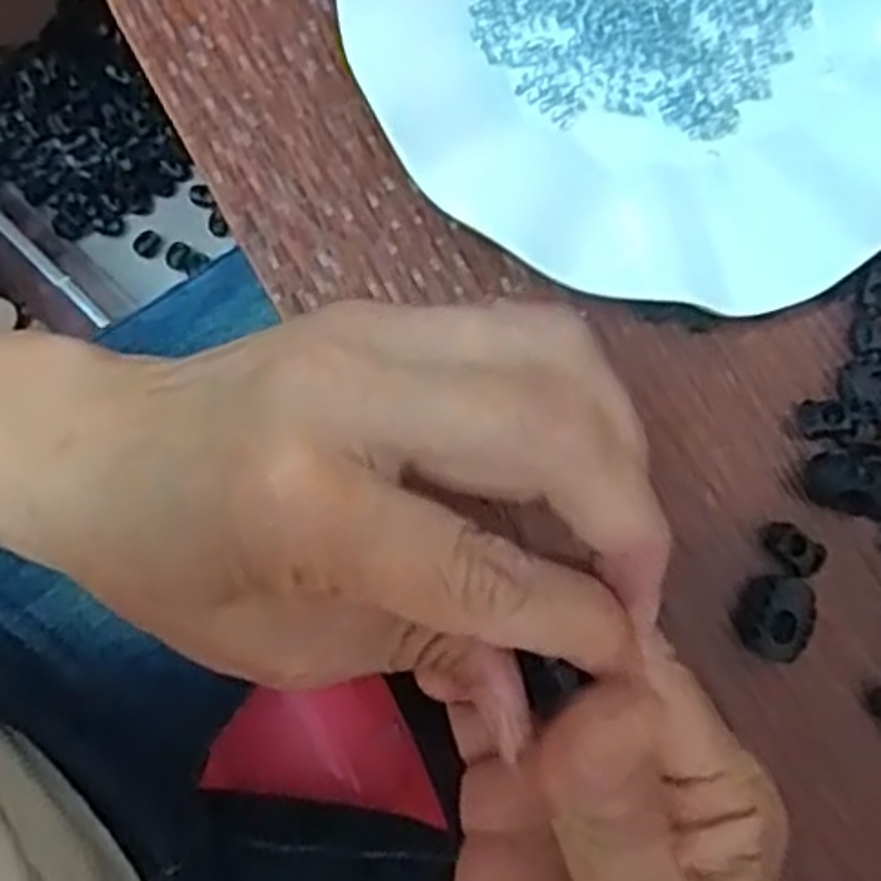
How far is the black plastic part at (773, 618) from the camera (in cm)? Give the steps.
Endpoints: (772, 573), (772, 662)
Real size: about 2.4 cm
Size in the image = 662 - 573 = 89 px
Focal length: about 1060 px
Depth = focal length * real size / size in the image = 1060 * 2.4 / 89 = 28.6 cm
